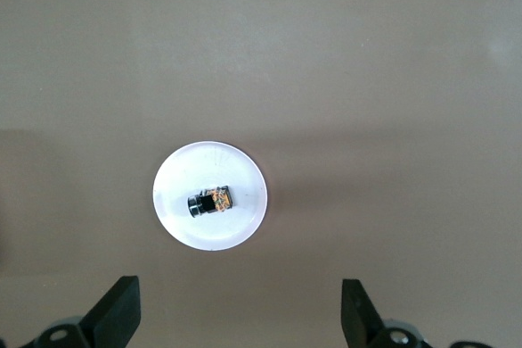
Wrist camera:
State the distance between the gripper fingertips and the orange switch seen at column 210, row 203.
approx 15.3 in
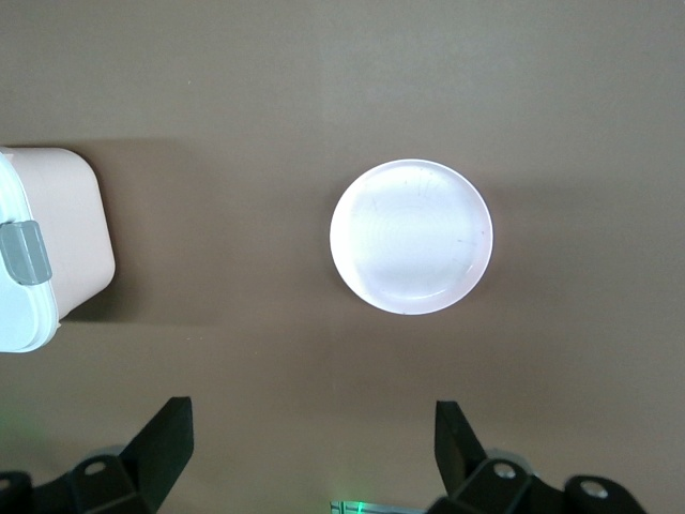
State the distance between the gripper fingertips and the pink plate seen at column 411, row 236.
approx 13.6 in
